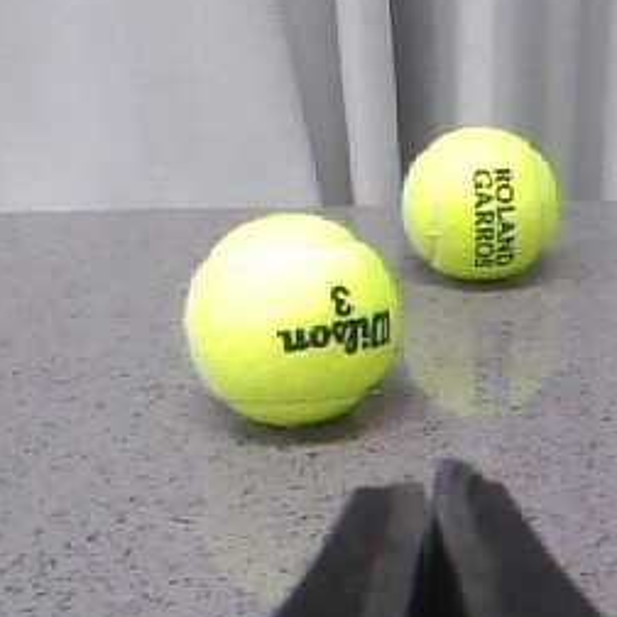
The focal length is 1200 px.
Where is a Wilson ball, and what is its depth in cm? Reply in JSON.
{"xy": [295, 319], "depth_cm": 35.8}
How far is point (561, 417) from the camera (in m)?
0.394
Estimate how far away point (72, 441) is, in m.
0.386
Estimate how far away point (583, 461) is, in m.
0.364
